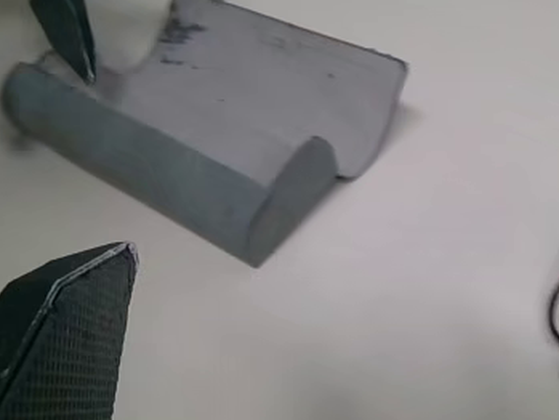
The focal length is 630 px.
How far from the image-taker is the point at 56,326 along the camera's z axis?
0.07 m

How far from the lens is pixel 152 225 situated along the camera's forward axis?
0.27m

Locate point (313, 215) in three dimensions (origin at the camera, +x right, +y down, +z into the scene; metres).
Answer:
(0.015, 0.002, 0.268)

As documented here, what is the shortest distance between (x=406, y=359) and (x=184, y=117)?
0.16m

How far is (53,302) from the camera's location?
7.2cm

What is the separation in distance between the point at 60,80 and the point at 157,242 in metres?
0.09

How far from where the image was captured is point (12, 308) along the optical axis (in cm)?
7.2

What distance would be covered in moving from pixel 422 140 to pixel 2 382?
0.27m

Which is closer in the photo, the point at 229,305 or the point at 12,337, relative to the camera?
the point at 12,337

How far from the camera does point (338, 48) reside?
0.996ft

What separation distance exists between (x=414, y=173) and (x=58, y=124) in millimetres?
159

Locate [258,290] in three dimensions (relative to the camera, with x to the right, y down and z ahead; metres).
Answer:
(-0.007, 0.030, 0.239)

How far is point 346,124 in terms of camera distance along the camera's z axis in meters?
0.30

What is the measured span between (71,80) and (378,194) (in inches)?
6.26

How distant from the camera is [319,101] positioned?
0.31 m

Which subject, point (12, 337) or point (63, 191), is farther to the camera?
point (63, 191)

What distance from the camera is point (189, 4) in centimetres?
35.2

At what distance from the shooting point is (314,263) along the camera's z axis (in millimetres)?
248

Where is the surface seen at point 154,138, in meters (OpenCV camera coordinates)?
(-0.050, -0.029, 0.258)

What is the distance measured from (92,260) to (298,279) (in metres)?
0.16
